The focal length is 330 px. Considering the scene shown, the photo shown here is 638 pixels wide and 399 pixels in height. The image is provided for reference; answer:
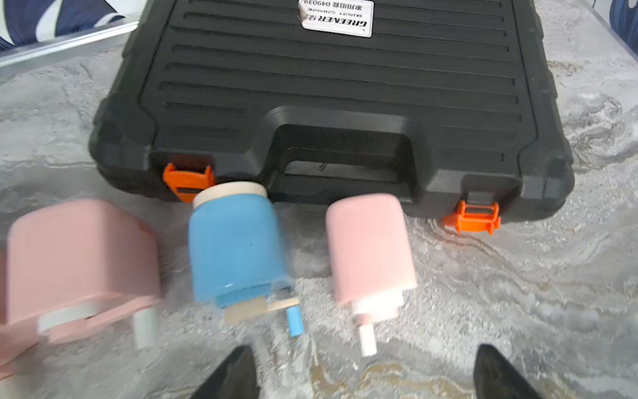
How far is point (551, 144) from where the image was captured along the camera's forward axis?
0.224 metres

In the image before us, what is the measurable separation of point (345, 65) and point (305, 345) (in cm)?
21.1

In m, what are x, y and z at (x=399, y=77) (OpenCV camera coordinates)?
(0.066, -0.093, 0.254)

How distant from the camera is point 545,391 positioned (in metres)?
0.241

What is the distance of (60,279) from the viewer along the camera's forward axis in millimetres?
218

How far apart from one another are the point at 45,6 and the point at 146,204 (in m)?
0.254

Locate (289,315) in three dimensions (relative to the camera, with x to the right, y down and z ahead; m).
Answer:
(-0.019, 0.079, 0.254)

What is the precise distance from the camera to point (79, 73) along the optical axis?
367 millimetres

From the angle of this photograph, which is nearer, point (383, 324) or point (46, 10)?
point (383, 324)

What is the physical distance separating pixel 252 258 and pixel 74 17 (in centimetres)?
38.0

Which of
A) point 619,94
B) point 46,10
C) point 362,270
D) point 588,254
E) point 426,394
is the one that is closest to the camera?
point 362,270

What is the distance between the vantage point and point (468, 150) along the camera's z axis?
8.98 inches

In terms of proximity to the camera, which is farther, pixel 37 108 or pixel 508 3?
pixel 37 108

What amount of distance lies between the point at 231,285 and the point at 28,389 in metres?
0.182

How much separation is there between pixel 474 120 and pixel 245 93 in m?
0.176

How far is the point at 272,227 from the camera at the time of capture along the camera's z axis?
0.735 feet

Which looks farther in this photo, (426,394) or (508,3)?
(508,3)

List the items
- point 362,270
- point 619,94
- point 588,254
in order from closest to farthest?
point 362,270 < point 588,254 < point 619,94

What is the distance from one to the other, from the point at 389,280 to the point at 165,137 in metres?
0.178

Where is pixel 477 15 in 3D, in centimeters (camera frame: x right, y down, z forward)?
(14.6, -15.9, 27.5)

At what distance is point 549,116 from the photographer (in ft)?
0.764

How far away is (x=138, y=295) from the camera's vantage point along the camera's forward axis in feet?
0.818

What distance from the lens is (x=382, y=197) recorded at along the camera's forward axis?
0.732ft
